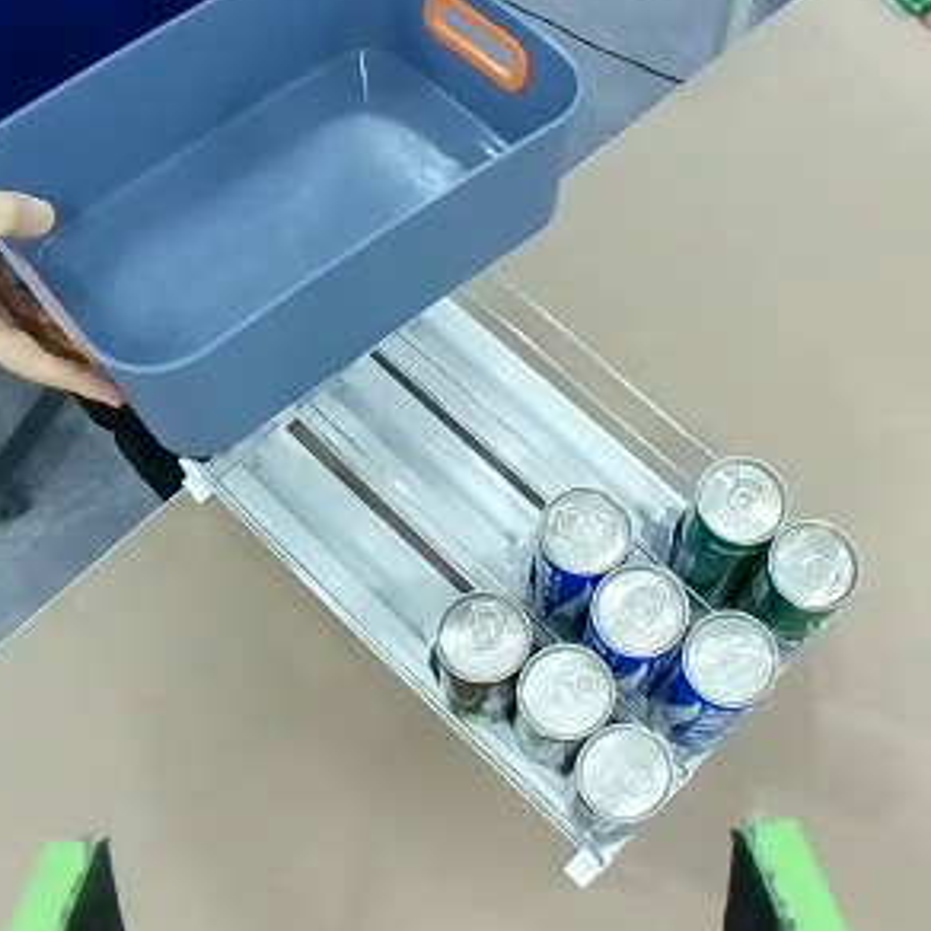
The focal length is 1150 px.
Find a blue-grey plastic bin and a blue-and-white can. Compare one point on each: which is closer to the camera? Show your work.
Blue-grey plastic bin: at (333, 141), depth ≈ 65.3 cm
Blue-and-white can: at (728, 661), depth ≈ 57.9 cm
Compare the depths: 57.9 < 65.3
Closer: blue-and-white can
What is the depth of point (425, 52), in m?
0.643
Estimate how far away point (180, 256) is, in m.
0.620
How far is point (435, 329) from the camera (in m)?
0.816
